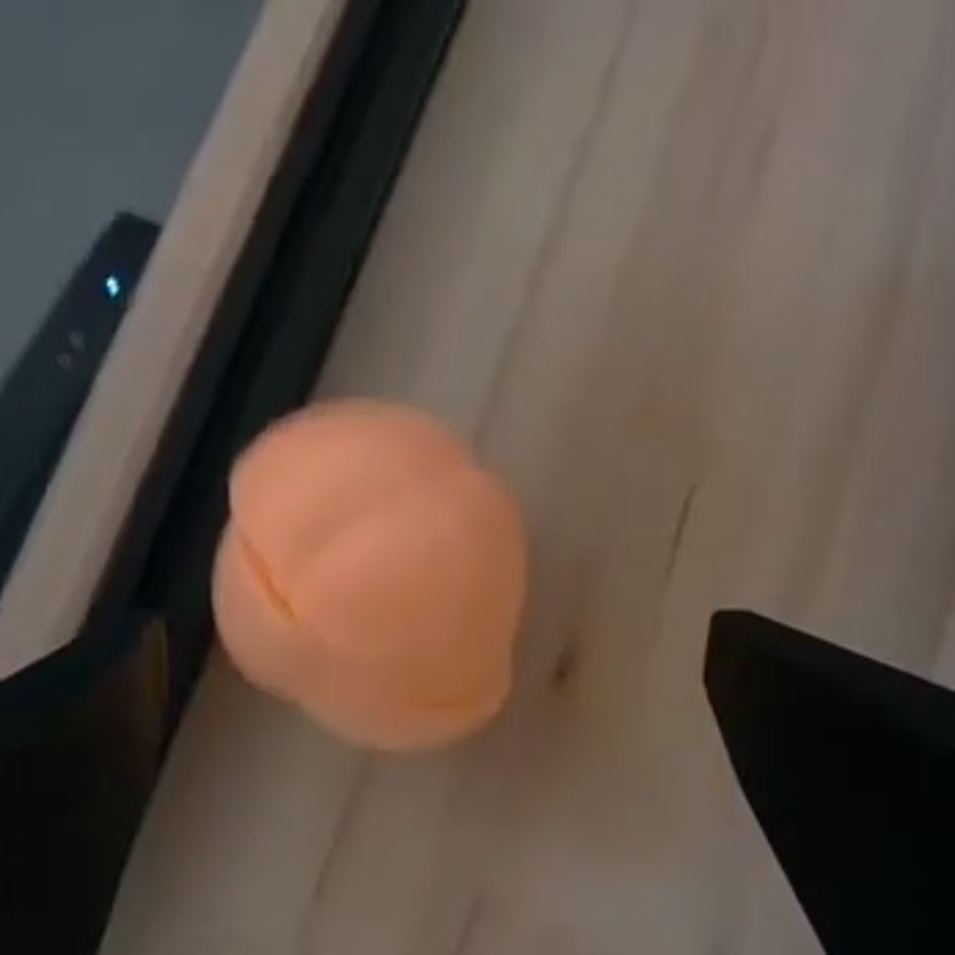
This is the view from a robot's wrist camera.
> Compute the x-y correction (gripper frame, no approach) needed to point the gripper at the peach-coloured toy fruit.
0.9 centimeters left and 0.4 centimeters up to line up with the peach-coloured toy fruit.
> How far away does the peach-coloured toy fruit sit from the point where this was shot?
About 12.8 centimeters.
